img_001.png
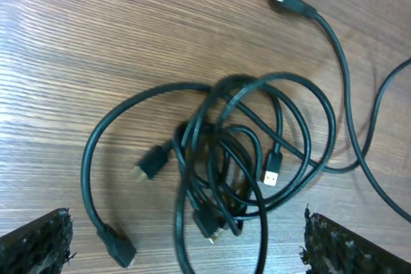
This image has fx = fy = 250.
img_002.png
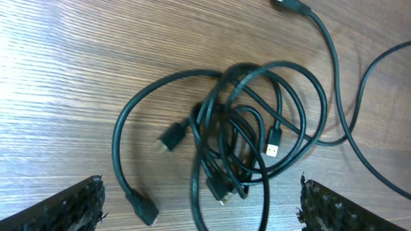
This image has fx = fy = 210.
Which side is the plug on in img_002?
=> right
